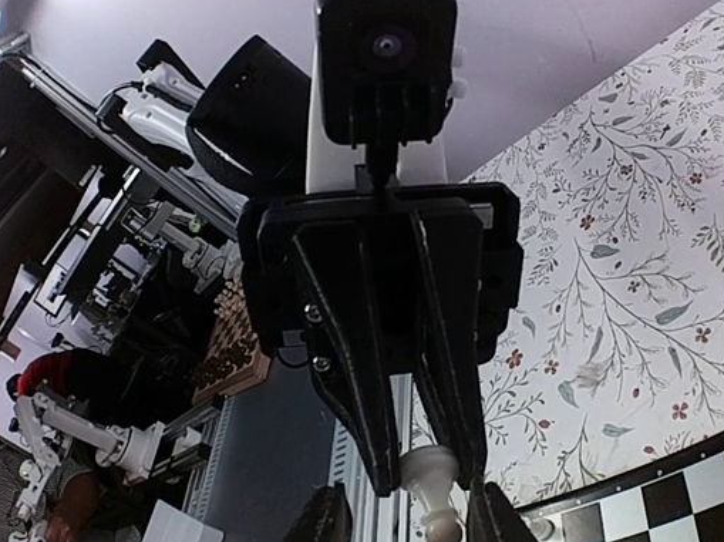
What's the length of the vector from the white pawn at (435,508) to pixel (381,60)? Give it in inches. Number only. 4.3
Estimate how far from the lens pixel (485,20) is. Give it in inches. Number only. 23.6
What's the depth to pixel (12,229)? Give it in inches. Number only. 128.8
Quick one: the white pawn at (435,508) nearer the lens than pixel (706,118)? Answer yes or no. yes
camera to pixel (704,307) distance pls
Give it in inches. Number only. 12.3
